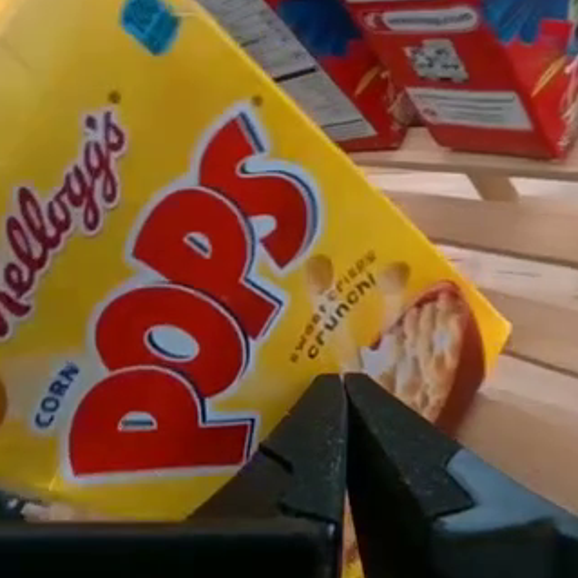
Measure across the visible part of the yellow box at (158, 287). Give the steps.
Actual span: about 7.0 cm
Edges: (1, 490), (297, 108)
Span in the image = sqrt((297 - 1)^2 + (490 - 108)^2) = 483 px
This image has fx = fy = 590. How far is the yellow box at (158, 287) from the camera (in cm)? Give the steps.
Distance = focal length * actual span / span in the image = 590 * 7.0 / 483 = 8.6 cm
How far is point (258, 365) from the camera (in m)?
0.098
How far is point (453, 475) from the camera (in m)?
0.067
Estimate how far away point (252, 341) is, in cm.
9.7
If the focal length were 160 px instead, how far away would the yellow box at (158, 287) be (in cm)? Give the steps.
Distance = focal length * actual span / span in the image = 160 * 7.0 / 483 = 2.3 cm
